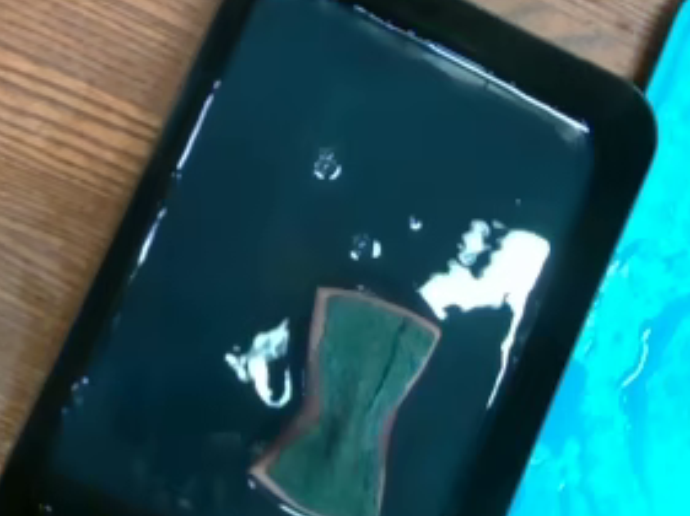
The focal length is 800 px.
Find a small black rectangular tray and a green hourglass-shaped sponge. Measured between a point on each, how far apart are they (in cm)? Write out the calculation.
Small black rectangular tray: at (261, 473), depth ~ 32.7 cm
Green hourglass-shaped sponge: at (372, 337), depth ~ 32.4 cm
Offset across the image ~ 7.1 cm
Depth offset = 32.7 - 32.4 = 0.3 cm
Total distance = sqrt(offset across the image**2 + depth offset**2) = sqrt(7.1**2 + 0.3**2) = 7.1 cm
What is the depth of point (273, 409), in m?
0.34
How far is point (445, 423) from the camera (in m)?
0.35
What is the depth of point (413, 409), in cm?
35.2
